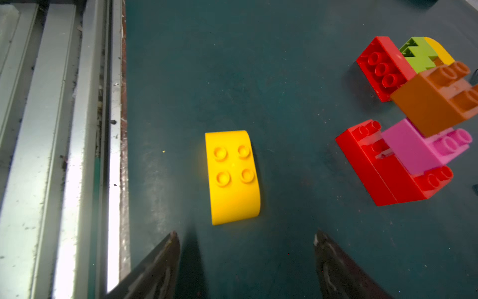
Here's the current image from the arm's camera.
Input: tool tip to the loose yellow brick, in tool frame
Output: 7 mm to the left / 24 mm up / 27 mm forward
